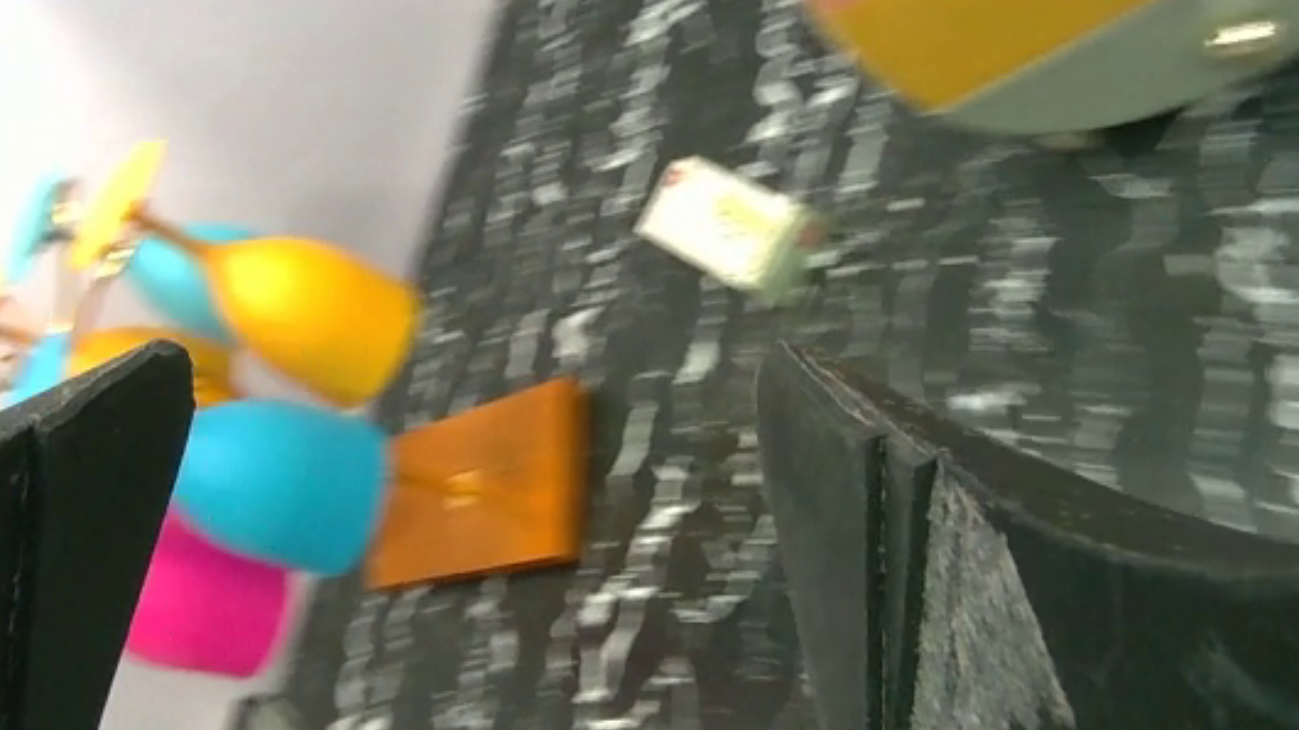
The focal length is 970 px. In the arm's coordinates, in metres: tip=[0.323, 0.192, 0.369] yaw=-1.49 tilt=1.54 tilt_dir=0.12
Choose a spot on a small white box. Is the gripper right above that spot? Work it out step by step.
Small white box: at (709, 216)
Where the gripper would land: (1254, 677)
Error right in the picture: about -0.164 m
Error up in the picture: about 0.284 m
Picture right, in the arm's axes = (cos(yaw), sin(yaw)) = (cos(-1.49), sin(-1.49)) = (0.081, -0.997)
Picture up, in the arm's axes = (-sin(yaw), cos(yaw)) = (0.997, 0.081)
Move = error right * picture right + error up * picture up = -0.164 * (0.081, -0.997) + 0.284 * (0.997, 0.081) = (0.270, 0.187) m
New position = tip + move = (0.323, 0.192) + (0.270, 0.187) = (0.593, 0.379) m
Distance to move = sqrt(0.270^2 + 0.187^2) = 0.328 m
Lined up (within 0.02 m)? 0.328 >= 0.02, so no
